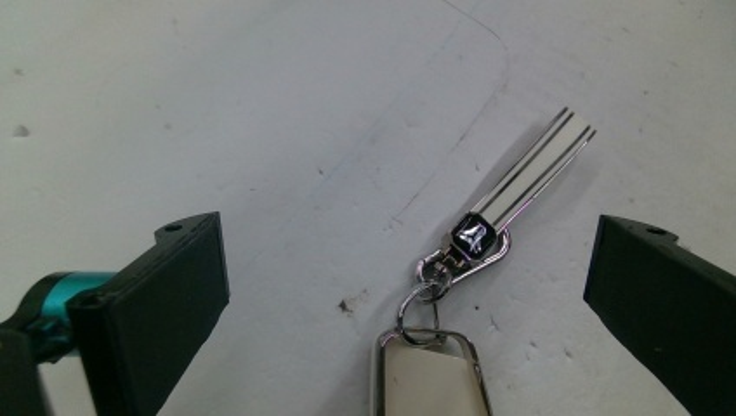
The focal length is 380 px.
the point at (9, 148) camera depth: 156 mm
the point at (438, 21) distance from lens: 206 mm
the point at (379, 262) → the point at (637, 387) length: 110 mm
depth of the point at (46, 156): 156 mm
the point at (637, 387) range from camera: 144 mm
distance the point at (561, 186) to the point at (438, 21): 110 mm
3D distance between the point at (9, 148) and the point at (136, 163): 52 mm
camera depth of the point at (561, 186): 174 mm
